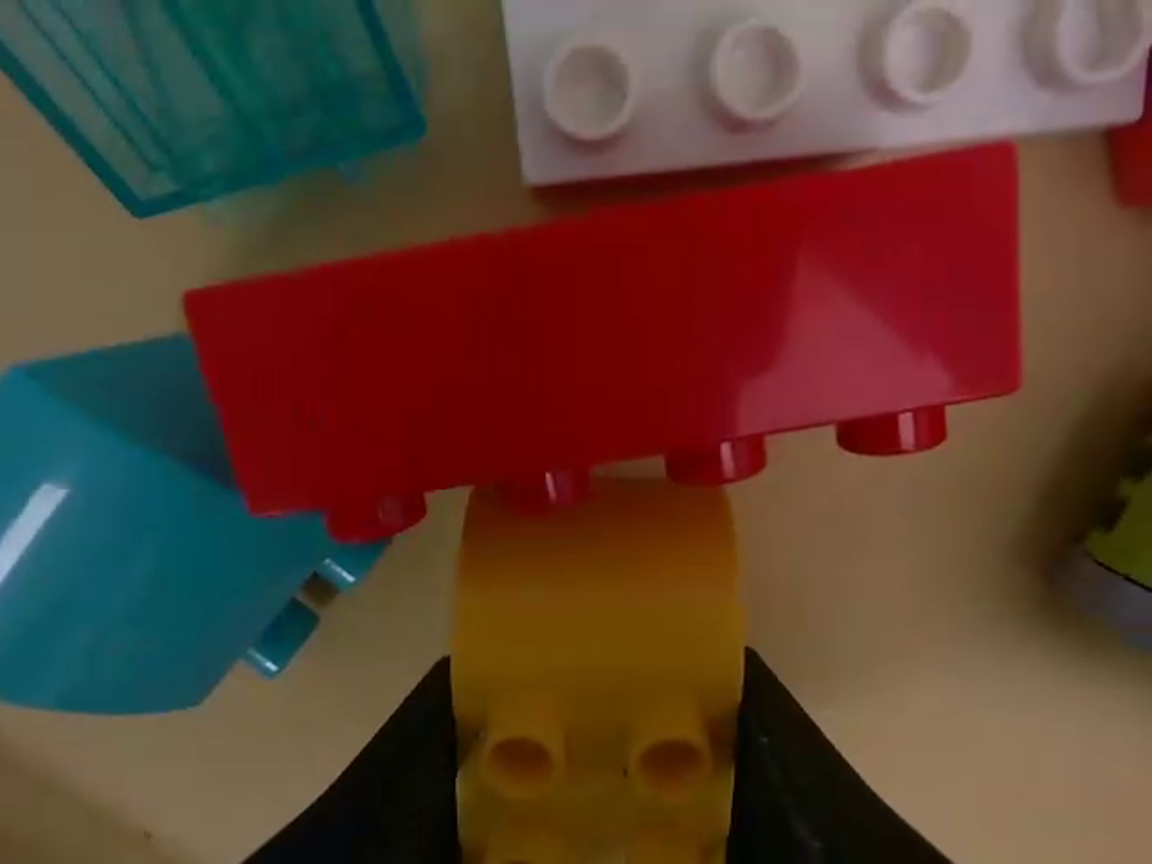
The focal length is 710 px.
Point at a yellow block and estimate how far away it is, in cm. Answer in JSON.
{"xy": [598, 643], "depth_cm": 7.3}
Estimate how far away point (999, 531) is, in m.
0.097
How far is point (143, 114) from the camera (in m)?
0.067
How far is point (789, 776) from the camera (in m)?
0.062
